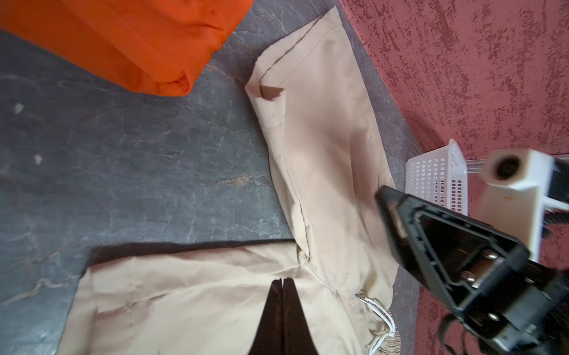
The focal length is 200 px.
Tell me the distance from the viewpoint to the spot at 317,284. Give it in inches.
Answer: About 11.8 inches from the camera.
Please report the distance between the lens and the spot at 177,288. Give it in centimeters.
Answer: 17.2 centimeters, roughly.
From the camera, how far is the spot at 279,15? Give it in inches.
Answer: It's 10.2 inches away.
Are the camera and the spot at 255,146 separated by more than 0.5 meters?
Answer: No
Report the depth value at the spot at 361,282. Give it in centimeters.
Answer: Roughly 36.7 centimeters from the viewpoint.
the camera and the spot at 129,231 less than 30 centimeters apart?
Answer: Yes
